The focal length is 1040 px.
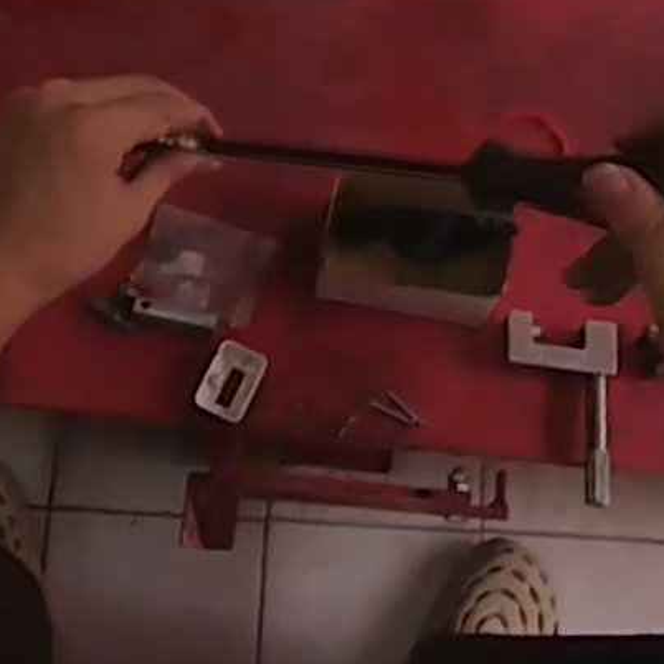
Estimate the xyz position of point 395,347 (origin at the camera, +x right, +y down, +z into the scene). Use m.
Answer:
(0.050, 0.012, 0.817)

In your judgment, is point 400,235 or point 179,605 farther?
point 179,605

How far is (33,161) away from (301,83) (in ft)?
1.578

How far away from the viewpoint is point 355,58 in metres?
0.888

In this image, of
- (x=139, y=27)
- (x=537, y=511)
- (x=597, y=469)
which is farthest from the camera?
(x=537, y=511)

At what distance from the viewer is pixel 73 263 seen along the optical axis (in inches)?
17.26

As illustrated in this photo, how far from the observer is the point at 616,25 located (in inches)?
35.68

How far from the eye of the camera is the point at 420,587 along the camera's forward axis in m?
0.928

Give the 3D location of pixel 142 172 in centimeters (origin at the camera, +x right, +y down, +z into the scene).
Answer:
(-8.6, -7.2, 46.4)

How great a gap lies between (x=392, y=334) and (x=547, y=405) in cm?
13.0

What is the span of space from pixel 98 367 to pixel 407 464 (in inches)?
12.74

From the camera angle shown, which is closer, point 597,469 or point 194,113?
point 194,113

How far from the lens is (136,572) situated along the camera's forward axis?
89.5 centimetres

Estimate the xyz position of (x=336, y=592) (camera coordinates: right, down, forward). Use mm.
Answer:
(3, 230, 922)

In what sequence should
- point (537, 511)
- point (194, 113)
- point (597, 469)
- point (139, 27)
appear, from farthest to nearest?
point (537, 511) > point (139, 27) > point (597, 469) > point (194, 113)

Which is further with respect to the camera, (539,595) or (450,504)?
(539,595)

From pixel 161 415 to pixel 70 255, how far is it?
0.358 m

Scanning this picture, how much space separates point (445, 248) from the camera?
0.766 m

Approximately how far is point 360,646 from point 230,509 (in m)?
0.193

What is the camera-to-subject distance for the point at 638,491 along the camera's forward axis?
3.098 feet

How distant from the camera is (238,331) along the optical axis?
2.641ft

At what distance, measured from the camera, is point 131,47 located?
847mm

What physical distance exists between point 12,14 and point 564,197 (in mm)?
609
